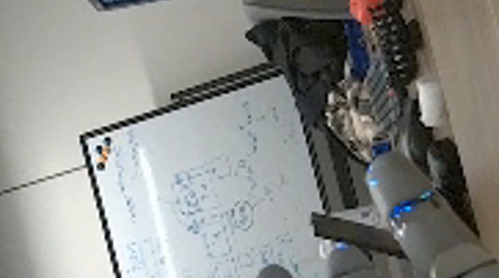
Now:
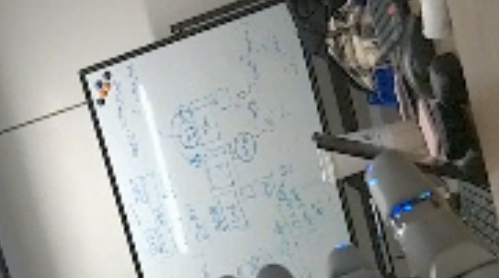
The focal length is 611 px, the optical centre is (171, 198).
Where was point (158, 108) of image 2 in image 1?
[158, 174]
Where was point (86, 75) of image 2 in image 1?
[87, 140]
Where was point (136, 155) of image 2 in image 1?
[134, 220]
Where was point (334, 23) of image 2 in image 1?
[333, 98]
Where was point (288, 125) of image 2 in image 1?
[286, 194]
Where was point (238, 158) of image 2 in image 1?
[236, 226]
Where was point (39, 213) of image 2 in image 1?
[35, 275]
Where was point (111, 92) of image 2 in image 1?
[111, 157]
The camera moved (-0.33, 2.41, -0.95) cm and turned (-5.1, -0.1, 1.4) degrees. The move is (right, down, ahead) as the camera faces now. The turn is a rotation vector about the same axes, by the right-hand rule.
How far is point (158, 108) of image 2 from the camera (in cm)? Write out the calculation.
Same point in image 1: (158, 174)
Lens distortion: small, but non-square pixels can throw off triangulation
Depth by eye ≈ 215.6 cm
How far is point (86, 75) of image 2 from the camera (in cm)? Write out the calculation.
Same point in image 1: (87, 140)
Lens distortion: small, but non-square pixels can throw off triangulation
Depth by eye ≈ 219.9 cm
